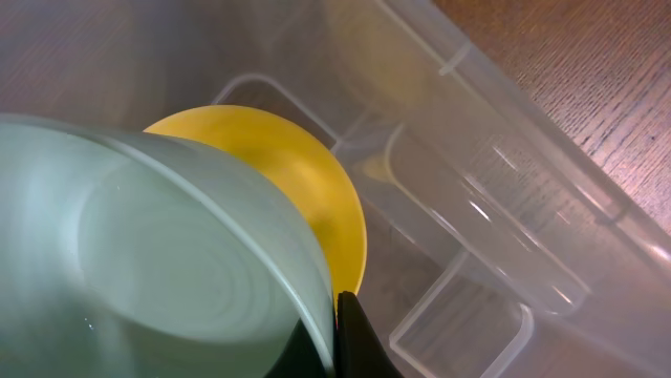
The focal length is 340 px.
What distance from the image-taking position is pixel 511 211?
217mm

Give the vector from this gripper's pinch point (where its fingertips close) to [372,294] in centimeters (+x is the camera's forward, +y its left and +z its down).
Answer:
(11.7, -2.3, 3.1)

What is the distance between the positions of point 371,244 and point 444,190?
0.056 meters

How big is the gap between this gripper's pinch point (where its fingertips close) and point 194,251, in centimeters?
5.2

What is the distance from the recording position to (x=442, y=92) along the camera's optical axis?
0.682 feet

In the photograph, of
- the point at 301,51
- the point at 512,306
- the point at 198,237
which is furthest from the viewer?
the point at 512,306

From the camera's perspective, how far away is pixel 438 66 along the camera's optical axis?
0.207 m

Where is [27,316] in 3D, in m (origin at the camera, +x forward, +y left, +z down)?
(0.111, 0.102, 0.042)

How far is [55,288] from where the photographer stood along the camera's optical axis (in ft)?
0.378

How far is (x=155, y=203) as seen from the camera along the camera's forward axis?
10.9 cm

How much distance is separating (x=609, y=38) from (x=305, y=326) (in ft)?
0.860

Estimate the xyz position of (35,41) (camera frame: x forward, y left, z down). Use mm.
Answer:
(187, 167, -82)

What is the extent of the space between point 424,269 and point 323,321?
0.153 meters

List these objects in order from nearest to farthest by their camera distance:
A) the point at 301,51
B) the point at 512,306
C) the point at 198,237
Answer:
1. the point at 198,237
2. the point at 301,51
3. the point at 512,306

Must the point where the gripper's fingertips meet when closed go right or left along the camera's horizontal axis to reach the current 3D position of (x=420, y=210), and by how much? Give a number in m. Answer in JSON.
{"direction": "right", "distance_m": 0.053}

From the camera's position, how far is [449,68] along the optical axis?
0.207 m

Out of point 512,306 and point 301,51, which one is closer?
point 301,51

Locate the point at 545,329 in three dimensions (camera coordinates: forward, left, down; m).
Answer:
(0.224, -0.139, 0.093)

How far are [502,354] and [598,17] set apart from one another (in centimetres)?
22.5

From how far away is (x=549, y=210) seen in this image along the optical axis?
21.9 centimetres

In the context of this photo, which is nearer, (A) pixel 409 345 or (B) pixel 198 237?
(B) pixel 198 237

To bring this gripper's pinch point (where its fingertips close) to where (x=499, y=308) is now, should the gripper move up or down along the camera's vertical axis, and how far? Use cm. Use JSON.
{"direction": "down", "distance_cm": 4.3}

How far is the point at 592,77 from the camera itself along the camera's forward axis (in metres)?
0.215

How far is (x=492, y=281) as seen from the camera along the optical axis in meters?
0.218

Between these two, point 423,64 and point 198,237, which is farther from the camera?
point 423,64

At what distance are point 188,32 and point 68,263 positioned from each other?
0.139 m

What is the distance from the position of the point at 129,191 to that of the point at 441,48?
18.4 cm
